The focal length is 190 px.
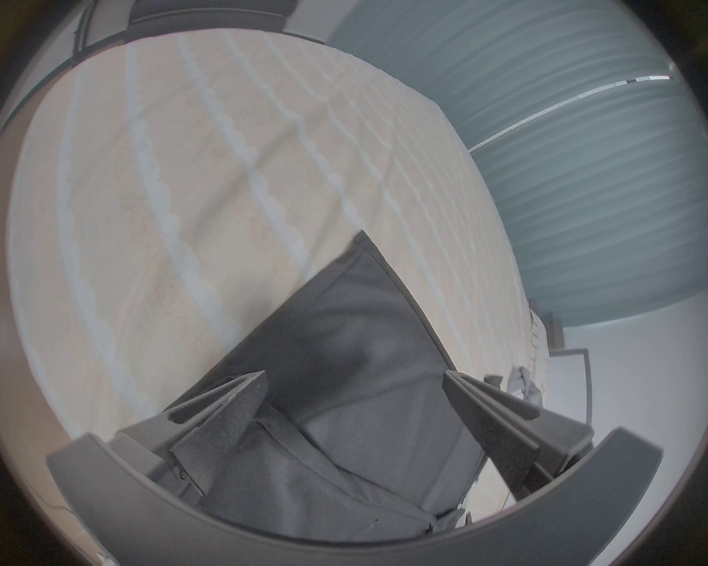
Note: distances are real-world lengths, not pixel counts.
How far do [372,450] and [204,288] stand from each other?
201 mm

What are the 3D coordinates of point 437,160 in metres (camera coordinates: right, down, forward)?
(0.218, -0.320, 0.420)

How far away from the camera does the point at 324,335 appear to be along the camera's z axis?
0.485 ft

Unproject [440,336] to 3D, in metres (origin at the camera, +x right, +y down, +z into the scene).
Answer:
(0.125, 0.076, 0.256)

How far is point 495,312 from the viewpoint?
44.9cm

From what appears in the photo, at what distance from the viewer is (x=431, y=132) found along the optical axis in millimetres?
480

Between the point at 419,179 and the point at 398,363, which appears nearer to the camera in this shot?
the point at 398,363

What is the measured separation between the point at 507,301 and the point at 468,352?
0.457 metres

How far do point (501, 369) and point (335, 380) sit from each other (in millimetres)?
557

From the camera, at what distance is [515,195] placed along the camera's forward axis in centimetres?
102.0

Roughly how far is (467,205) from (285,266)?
55.0cm

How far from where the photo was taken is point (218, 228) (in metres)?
0.117

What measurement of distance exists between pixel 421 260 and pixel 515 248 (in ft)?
5.020

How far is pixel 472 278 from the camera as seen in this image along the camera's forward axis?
0.376 meters

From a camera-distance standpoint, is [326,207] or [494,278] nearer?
[326,207]

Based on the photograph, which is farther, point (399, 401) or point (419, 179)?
point (419, 179)

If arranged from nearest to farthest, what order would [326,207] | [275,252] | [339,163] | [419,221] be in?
[275,252]
[326,207]
[339,163]
[419,221]

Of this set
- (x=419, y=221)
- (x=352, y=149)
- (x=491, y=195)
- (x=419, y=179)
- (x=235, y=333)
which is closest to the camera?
(x=235, y=333)

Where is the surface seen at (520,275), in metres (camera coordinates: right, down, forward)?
(1.400, -0.070, 1.285)

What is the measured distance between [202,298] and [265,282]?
45 mm

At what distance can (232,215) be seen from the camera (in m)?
0.124

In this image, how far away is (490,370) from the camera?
37.3 centimetres

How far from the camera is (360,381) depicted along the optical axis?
0.518 feet
